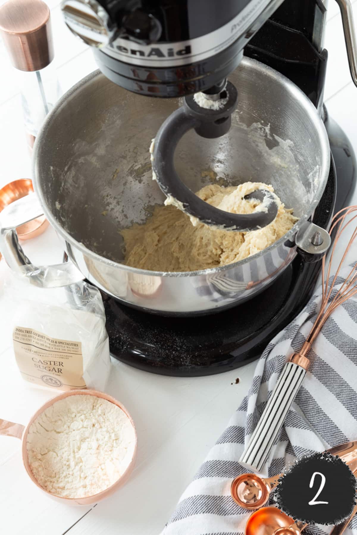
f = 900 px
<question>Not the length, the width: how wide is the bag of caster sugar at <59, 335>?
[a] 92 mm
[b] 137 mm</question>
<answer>[a]</answer>
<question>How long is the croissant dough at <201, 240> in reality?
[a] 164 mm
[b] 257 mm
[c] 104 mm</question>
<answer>[a]</answer>
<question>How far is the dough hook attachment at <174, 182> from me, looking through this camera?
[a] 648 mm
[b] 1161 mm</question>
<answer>[a]</answer>
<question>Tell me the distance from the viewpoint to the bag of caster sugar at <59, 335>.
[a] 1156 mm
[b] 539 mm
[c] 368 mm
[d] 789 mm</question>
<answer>[d]</answer>
